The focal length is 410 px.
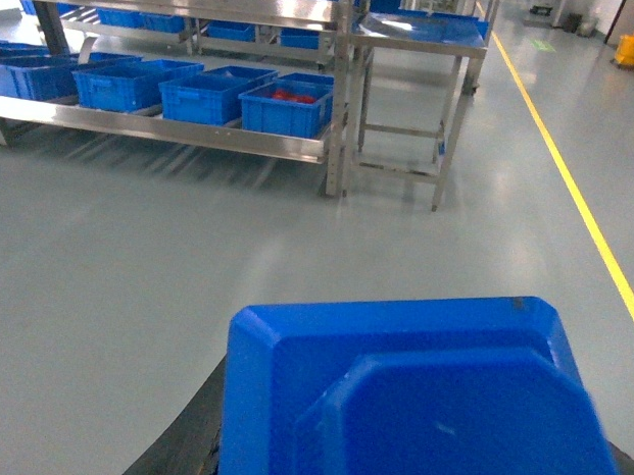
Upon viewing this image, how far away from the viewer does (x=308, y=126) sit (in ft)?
6.020

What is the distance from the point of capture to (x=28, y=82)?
1998 mm

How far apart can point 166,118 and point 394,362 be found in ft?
7.022

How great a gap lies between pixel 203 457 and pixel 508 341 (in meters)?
0.053

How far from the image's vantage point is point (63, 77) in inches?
83.77

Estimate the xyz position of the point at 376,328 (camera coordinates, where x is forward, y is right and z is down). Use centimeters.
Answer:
(6.5, 0.9, 1.5)

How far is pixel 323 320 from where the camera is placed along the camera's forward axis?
6.7cm

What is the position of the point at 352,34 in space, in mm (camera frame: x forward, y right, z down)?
(1709, 147, -841)

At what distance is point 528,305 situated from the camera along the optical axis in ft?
0.214

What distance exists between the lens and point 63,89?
2.142 metres

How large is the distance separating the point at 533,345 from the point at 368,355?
25 millimetres

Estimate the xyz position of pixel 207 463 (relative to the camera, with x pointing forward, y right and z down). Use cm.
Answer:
(6.6, -1.8, 3.7)

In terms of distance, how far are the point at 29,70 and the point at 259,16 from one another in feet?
3.937

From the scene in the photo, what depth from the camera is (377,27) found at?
1.886m

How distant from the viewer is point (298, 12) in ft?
5.056

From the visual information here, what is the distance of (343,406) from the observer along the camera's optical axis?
5.0 cm
